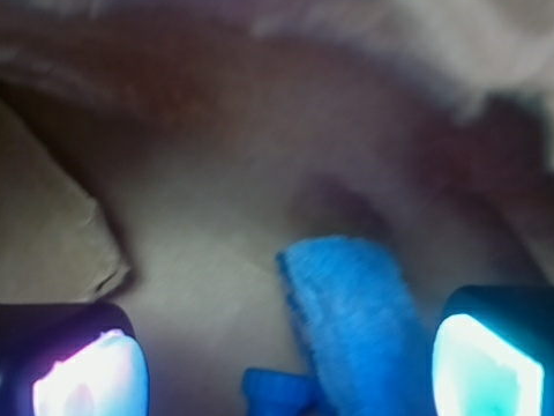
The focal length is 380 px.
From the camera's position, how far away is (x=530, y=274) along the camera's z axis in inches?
4.12

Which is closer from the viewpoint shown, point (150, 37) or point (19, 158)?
point (150, 37)

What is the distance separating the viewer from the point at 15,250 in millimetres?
108

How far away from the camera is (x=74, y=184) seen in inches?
4.40

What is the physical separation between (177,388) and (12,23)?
0.335ft

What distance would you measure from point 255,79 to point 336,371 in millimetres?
73

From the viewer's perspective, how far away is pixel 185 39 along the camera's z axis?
0.287 ft

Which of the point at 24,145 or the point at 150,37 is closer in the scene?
the point at 150,37

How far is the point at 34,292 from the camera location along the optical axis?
0.346 ft

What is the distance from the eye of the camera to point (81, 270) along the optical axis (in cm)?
10.6

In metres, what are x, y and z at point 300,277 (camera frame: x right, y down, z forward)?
(0.006, 0.017, 0.091)

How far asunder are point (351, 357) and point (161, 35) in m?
0.09

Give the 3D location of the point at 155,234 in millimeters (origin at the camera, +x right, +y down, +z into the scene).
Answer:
(-36, 8, 112)

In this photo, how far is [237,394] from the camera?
102 mm

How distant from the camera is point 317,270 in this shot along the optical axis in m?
0.09

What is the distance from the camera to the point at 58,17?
0.08 metres

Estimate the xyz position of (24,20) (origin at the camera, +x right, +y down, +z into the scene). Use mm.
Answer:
(-59, -44, 83)

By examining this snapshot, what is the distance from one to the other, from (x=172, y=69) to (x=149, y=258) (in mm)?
53

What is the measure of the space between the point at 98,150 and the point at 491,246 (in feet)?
0.39

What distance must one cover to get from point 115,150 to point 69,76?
1.10 inches
